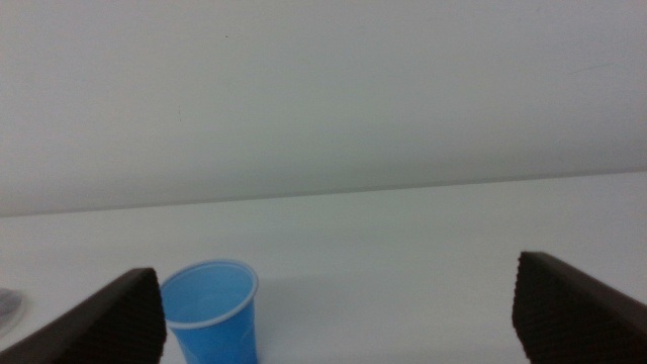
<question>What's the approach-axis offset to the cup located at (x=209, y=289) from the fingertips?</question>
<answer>21 cm along the approach axis.</answer>
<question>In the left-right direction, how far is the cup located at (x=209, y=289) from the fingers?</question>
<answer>I'd say 9 cm to the left.</answer>
